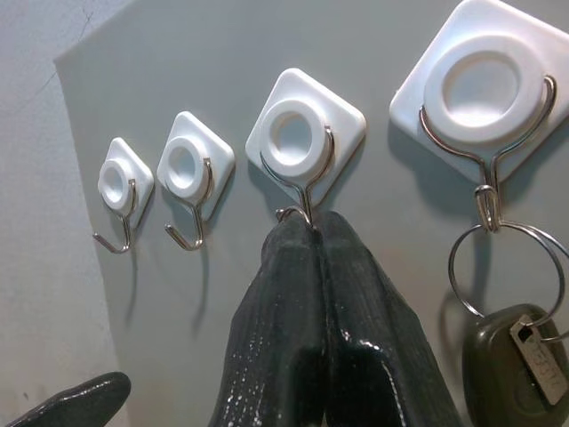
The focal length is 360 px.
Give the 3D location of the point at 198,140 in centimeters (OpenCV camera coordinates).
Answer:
(-3.9, -3.1, 16.2)

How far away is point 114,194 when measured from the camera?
20.9cm

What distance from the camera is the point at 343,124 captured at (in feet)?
0.396

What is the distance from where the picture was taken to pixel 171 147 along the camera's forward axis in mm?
168

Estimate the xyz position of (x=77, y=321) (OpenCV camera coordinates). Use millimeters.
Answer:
(-150, 81, 259)

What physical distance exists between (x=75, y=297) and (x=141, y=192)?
11.8 centimetres

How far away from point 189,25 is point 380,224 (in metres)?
0.122

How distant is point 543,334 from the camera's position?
0.298 feet

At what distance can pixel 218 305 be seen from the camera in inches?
7.01

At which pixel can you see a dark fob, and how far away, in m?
(510,355), 0.088 m

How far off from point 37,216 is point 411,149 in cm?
28.9

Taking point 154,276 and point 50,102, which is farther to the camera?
point 50,102

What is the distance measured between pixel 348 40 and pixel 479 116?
0.050 metres

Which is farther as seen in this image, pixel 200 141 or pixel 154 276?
pixel 154 276

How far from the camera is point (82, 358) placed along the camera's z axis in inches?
10.33

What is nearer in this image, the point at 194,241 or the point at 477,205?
the point at 477,205

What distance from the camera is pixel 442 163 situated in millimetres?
108

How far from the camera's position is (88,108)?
0.740ft
